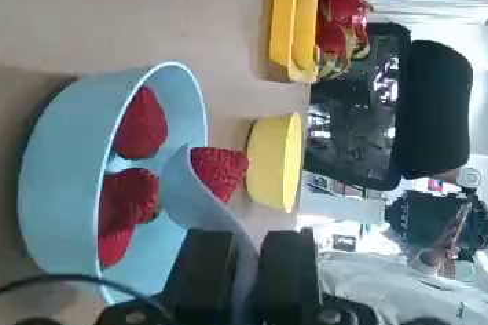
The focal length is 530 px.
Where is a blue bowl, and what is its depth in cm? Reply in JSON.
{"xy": [68, 153], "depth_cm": 20.9}
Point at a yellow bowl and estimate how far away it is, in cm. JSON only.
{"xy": [275, 137], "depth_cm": 58.7}
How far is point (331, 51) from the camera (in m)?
0.784
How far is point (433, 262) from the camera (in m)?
1.666
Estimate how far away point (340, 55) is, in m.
0.786
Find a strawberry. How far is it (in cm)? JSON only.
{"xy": [140, 132], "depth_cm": 27.4}
